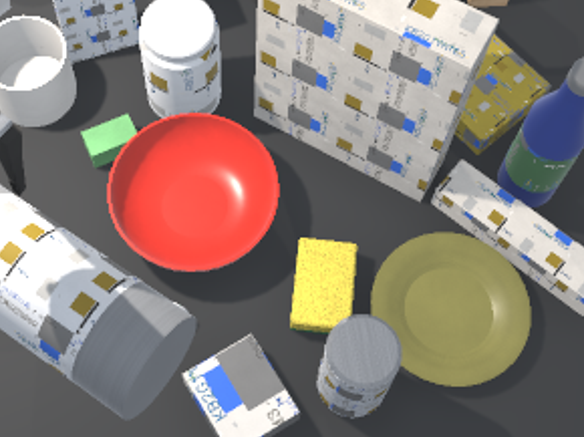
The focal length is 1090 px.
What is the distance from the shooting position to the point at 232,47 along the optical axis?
3.942ft

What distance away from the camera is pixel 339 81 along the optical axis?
1.01 m

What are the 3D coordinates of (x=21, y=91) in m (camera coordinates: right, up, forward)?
(-0.273, 0.127, 1.080)

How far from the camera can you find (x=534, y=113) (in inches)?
40.13

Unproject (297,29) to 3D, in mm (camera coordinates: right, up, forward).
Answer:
(5, 170, 969)

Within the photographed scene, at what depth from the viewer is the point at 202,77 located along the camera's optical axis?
3.533 feet

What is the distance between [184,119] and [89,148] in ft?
0.34

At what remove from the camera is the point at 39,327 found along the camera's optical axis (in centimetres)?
67.0

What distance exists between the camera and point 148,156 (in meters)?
1.12

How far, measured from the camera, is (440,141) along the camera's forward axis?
1.01m

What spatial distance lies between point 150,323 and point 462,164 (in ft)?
1.76

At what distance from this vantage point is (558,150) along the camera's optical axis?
1.02 meters

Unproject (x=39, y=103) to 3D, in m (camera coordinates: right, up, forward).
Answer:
(-0.261, 0.118, 1.110)

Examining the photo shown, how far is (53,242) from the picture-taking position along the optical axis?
2.251 feet
